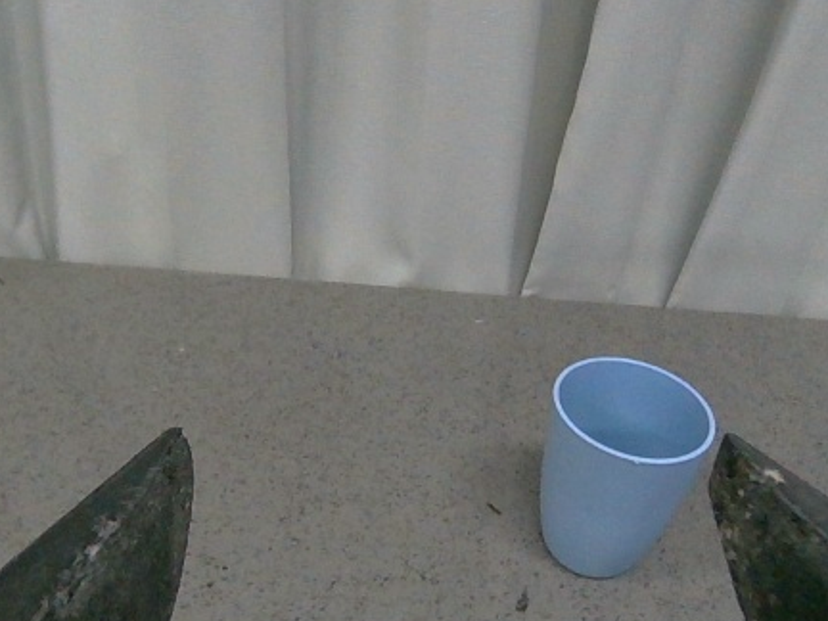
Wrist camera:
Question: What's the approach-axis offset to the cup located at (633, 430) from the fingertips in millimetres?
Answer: 259

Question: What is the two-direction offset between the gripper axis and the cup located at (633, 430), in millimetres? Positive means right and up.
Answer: (136, -198)

